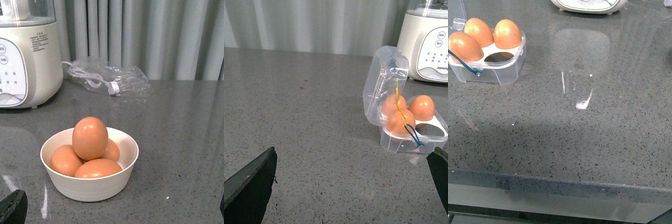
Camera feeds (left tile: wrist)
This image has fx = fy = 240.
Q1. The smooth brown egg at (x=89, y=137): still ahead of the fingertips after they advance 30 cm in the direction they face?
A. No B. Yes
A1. A

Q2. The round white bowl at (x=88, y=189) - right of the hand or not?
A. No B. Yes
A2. A

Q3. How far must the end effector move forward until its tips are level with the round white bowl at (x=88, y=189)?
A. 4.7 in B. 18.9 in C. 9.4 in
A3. A

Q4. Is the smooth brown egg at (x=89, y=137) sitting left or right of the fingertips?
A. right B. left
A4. B

